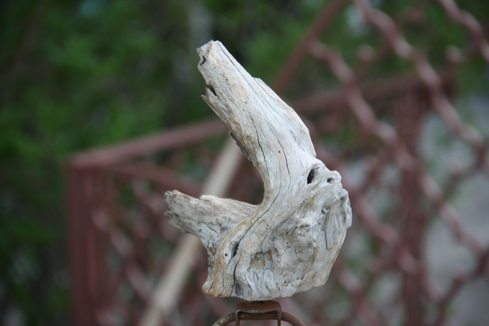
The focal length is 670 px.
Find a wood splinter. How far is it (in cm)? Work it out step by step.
Pixel: (286, 207)
Opposite edges: (219, 43), (282, 295)
Size in the image = sqrt((282 - 219)**2 + (295 - 43)**2) = 260 px
Real size ~ 18.0 cm
Distance from the camera = focal length * real size / size in the image = 670 * 18.0 / 260 = 46.4 cm
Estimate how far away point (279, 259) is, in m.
0.470
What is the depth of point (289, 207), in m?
0.461
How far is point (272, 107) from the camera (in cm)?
47.5
